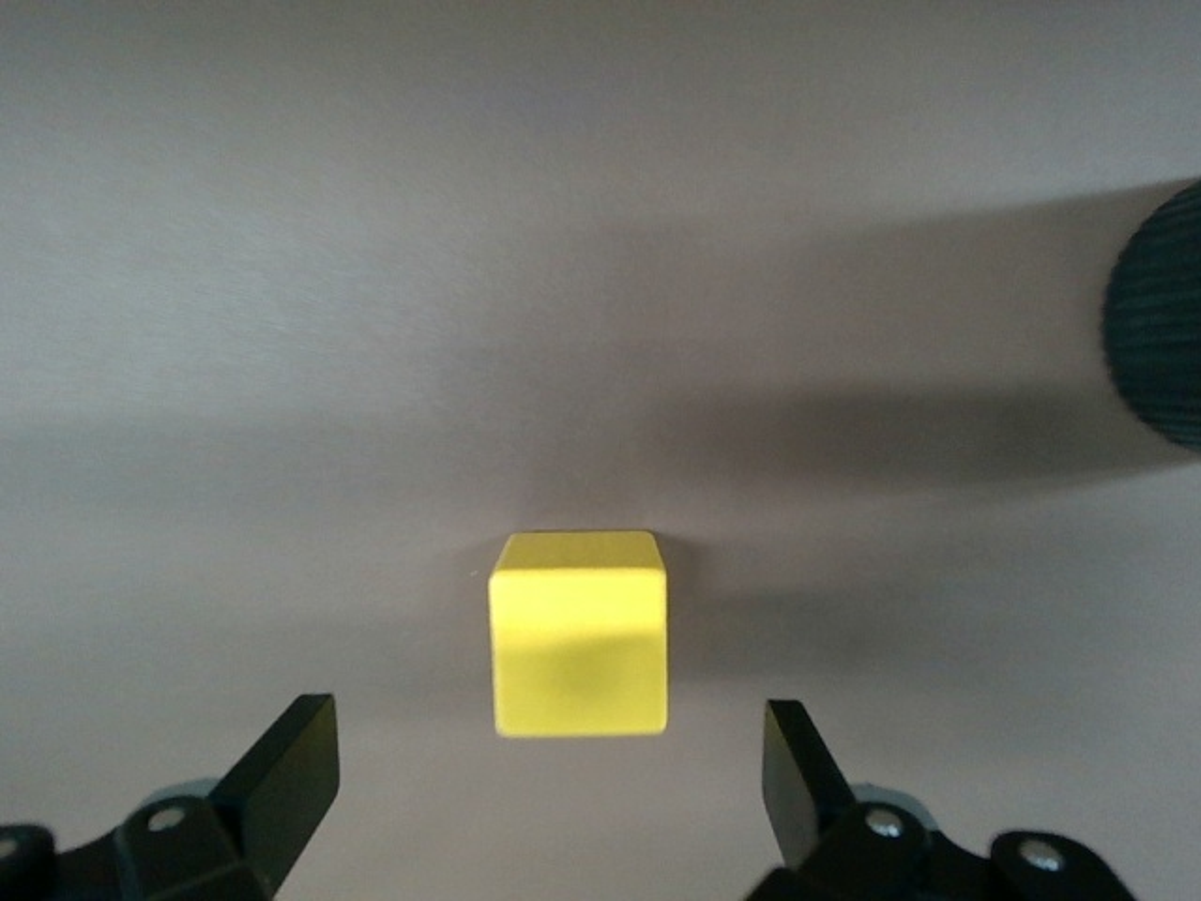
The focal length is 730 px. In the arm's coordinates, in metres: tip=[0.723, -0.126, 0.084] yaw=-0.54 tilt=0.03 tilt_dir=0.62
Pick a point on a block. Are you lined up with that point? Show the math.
Block: pixel (577, 633)
Spot straight below the gripper: (563, 654)
Offset right in the image: about 0.004 m
Offset up in the image: about 0.006 m
Image right, in the arm's axes = (cos(yaw), sin(yaw)) = (cos(-0.54), sin(-0.54)) = (0.858, -0.514)
Image up, in the arm's axes = (-sin(yaw), cos(yaw)) = (0.514, 0.858)
Move = offset right * image right + offset up * image up = 0.004 * (0.858, -0.514) + 0.006 * (0.514, 0.858) = (0.007, 0.003) m
Target = tip + move = (0.723, -0.126) + (0.007, 0.003) = (0.730, -0.123) m
Distance to move = sqrt(0.007^2 + 0.003^2) = 0.008 m
Lined up (within 0.02 m)? 0.008 < 0.02, so yes
